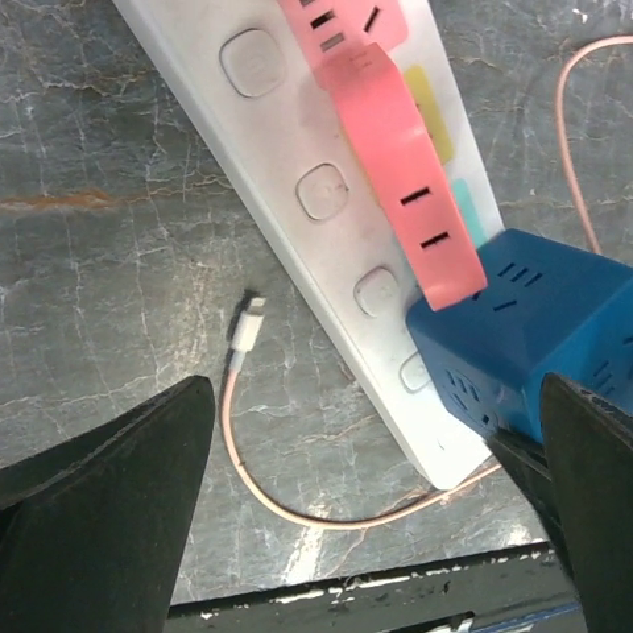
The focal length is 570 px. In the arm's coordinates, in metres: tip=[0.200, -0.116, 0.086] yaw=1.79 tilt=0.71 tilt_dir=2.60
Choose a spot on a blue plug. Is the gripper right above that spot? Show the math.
Blue plug: pixel (555, 319)
Spot straight below the gripper: (265, 298)
Gap right in the picture ~ 0.064 m
Gap up in the picture ~ 0.006 m, after correcting for the viewing angle (in raw pixels, the point is below the landing spot)
Picture right, in the arm's axes = (cos(yaw), sin(yaw)) = (cos(1.79), sin(1.79)) = (-0.217, 0.976)
Picture up, in the arm's axes = (-sin(yaw), cos(yaw)) = (-0.976, -0.217)
Move = gap right * picture right + gap up * picture up = 0.064 * (-0.217, 0.976) + 0.006 * (-0.976, -0.217) = (-0.020, 0.061) m
New position = tip + move = (0.200, -0.116) + (-0.020, 0.061) = (0.180, -0.055) m
Length of the move = sqrt((-0.020)**2 + 0.061**2) = 0.064 m
Lined up (within 0.02 m)? 0.064 >= 0.02, so no
